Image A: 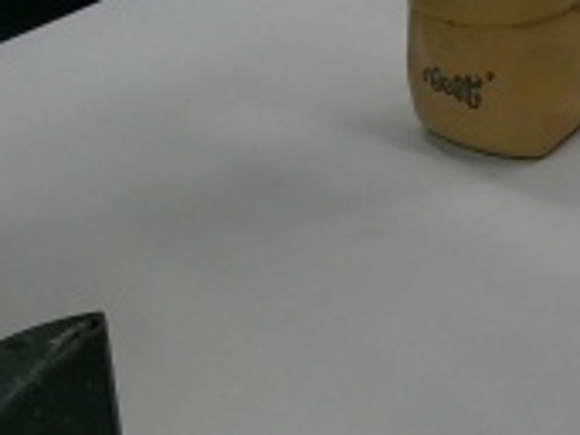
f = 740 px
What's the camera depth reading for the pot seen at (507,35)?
About 0.270 meters
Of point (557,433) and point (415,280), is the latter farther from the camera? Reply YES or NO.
YES
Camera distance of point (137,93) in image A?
About 0.467 meters
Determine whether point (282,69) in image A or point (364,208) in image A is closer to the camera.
Point (364,208) in image A
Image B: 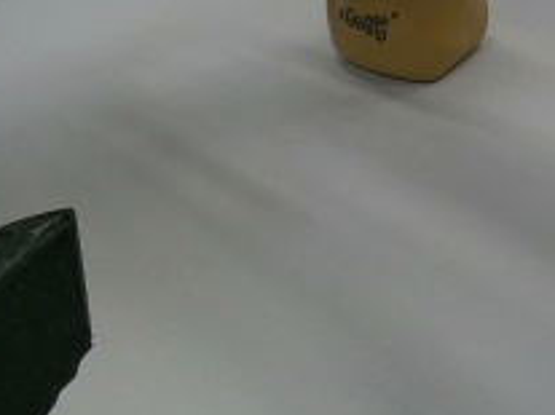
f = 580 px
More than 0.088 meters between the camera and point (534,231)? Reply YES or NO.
YES
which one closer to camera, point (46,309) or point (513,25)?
Point (46,309)
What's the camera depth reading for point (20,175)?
About 0.312 meters
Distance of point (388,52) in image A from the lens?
About 0.424 meters
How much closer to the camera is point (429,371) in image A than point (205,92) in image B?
0.115 meters
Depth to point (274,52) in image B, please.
About 0.352 meters
